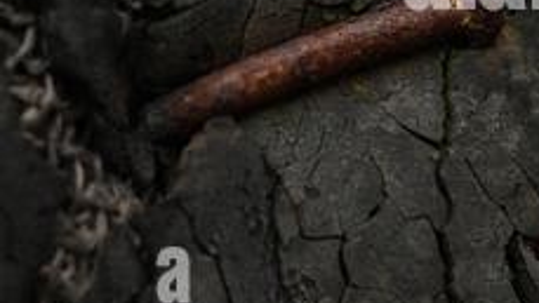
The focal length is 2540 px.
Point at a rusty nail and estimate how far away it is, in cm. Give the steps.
Position in the image: (323, 59)
Edge pixels: (144, 120), (493, 12)
Apparent span = √((493 − 144)² + (120 − 12)²) = 365 px
Physical span ≈ 3.5 cm
Depth = focal length × physical span ÷ apparent span = 2540 × 3.5 ÷ 365 = 24.4 cm
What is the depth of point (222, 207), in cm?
24.0
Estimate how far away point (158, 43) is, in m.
0.244
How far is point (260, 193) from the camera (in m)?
0.242
